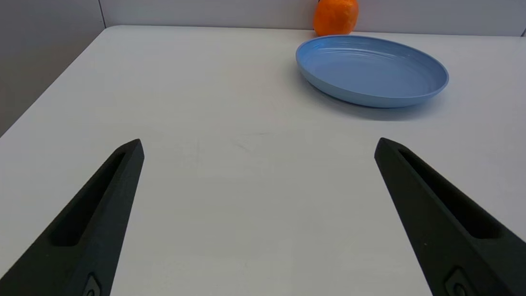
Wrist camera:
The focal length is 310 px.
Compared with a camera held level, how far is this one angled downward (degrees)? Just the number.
39
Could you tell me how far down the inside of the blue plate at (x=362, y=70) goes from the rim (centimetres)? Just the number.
2.3
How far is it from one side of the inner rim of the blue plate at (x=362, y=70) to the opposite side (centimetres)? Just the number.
18.9
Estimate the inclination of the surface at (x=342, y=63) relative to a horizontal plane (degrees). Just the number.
3
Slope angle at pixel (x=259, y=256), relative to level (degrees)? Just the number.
0
